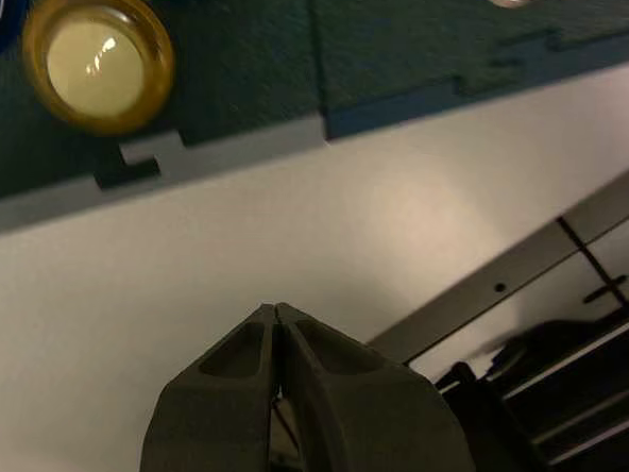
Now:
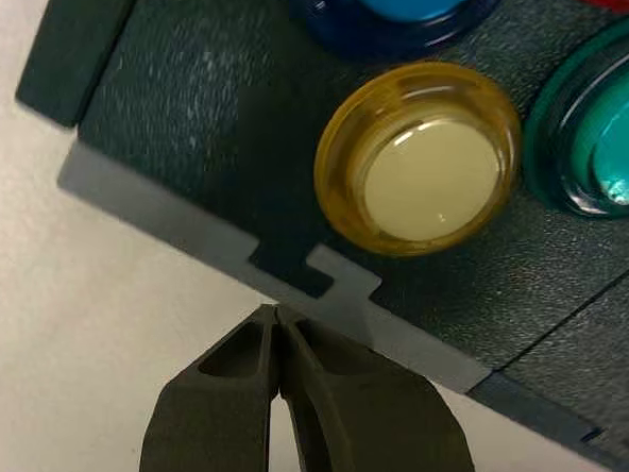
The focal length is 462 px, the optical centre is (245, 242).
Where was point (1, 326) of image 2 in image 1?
out of view
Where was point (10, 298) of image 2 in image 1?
out of view
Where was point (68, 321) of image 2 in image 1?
out of view
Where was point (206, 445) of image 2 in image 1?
on the gripper
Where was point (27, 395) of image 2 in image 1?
out of view
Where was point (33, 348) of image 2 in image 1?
out of view
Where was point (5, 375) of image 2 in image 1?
out of view
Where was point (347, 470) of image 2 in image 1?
on the gripper
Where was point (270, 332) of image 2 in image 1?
on the gripper
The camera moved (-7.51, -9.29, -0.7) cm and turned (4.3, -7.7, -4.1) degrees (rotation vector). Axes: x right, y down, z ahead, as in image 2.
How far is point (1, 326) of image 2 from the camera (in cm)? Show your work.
Match in image 1: out of view, so can't triangulate
Estimated depth ≈ 21.5 cm
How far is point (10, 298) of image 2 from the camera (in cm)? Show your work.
Match in image 1: out of view, so can't triangulate
Estimated depth ≈ 20.6 cm
